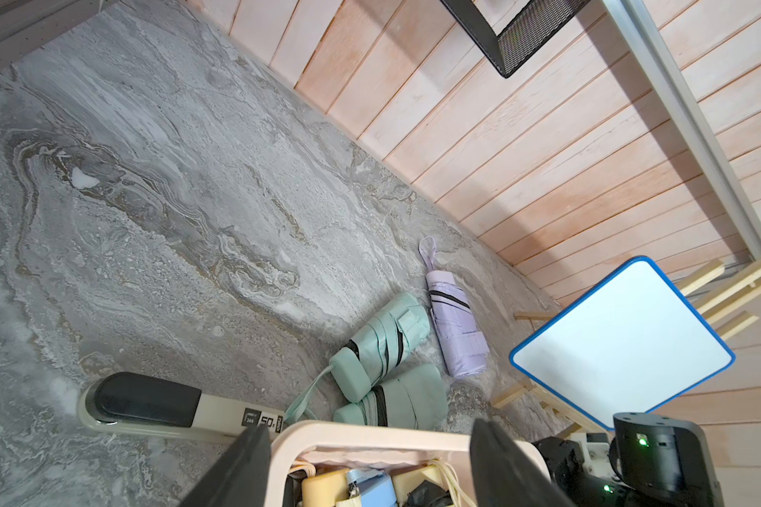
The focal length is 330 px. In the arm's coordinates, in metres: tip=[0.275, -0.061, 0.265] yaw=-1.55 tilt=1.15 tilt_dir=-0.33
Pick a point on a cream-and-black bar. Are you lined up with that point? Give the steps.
Cream-and-black bar: at (140, 401)
Spot straight below the gripper: (182, 460)
Gap right in the picture ~ -0.045 m
Gap up in the picture ~ 0.030 m
Picture right, in the arm's axes = (cos(yaw), sin(yaw)) = (cos(-1.55), sin(-1.55)) = (0.021, -1.000)
Picture up, in the arm's axes = (-sin(yaw), cos(yaw)) = (1.000, 0.021)
Move = gap right * picture right + gap up * picture up = -0.045 * (0.021, -1.000) + 0.030 * (1.000, 0.021) = (0.029, 0.046) m
Target = tip + move = (0.275, -0.061) + (0.029, 0.046) = (0.304, -0.015) m
Length of the move = sqrt(0.029**2 + 0.046**2) = 0.054 m
Lined up (within 0.02 m)? 0.054 >= 0.02, so no
